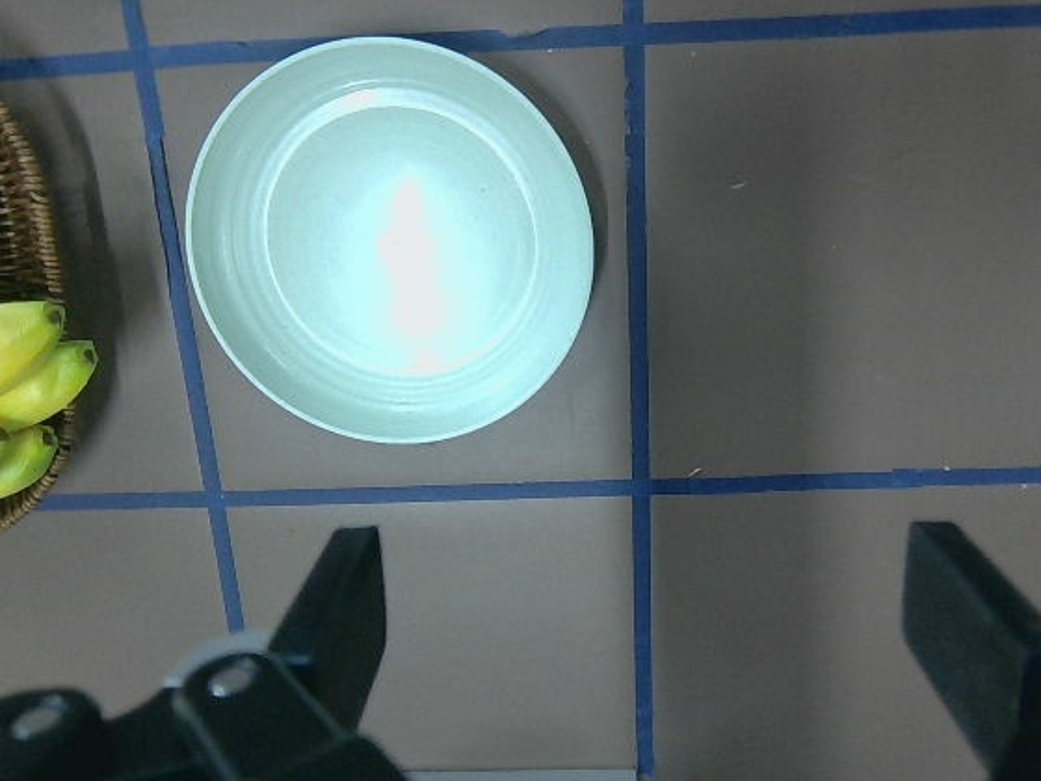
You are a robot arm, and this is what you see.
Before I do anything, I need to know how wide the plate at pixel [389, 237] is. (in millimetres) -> ~196 mm
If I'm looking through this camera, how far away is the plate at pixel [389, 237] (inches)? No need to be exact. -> ~17 in
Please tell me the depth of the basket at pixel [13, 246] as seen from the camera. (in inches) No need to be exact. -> ~17 in
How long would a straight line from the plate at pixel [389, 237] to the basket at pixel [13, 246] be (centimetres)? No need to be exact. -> ~19 cm
